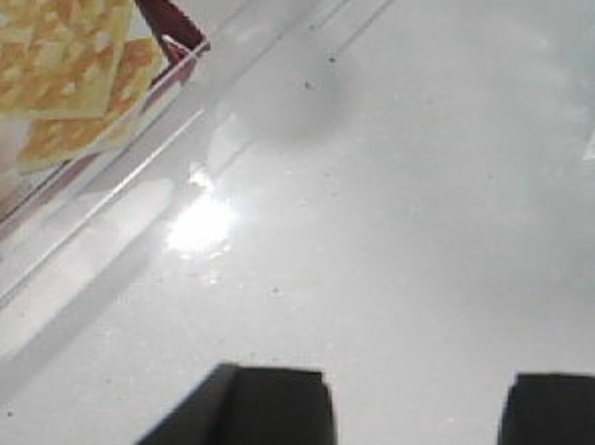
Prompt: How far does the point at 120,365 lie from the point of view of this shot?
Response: 35.4 cm

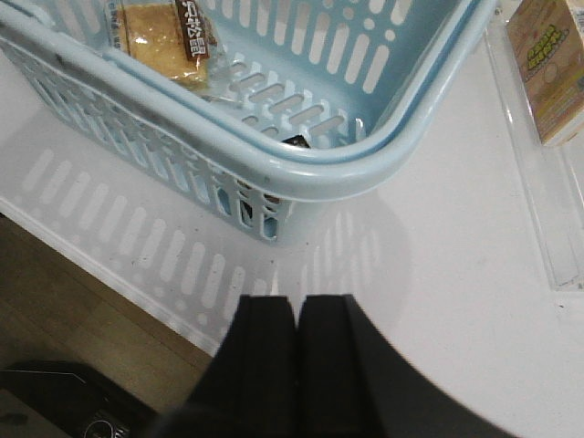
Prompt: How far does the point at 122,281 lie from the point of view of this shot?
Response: 34.6 cm

